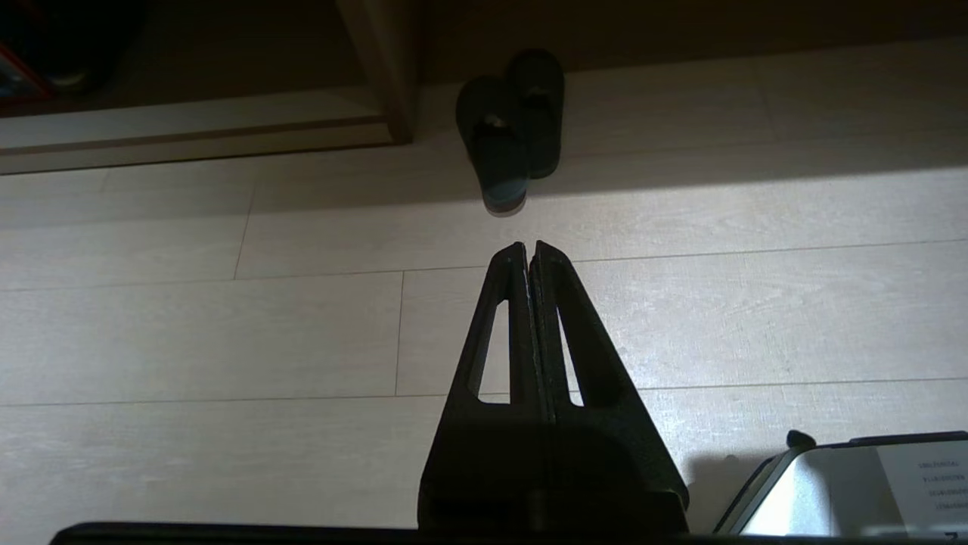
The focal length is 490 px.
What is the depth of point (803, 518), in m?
0.382
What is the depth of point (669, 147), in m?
0.826
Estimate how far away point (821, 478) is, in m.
0.390
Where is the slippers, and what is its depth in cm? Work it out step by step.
Location: (510, 129)
Endpoints: (467, 150), (563, 116)
Span in the image = sqrt((563 - 467)^2 + (150 - 116)^2) = 102 px
Real span ≈ 18.1 cm
Distance = focal length * real span / span in the image = 490 * 18.1 / 102 = 87.0 cm
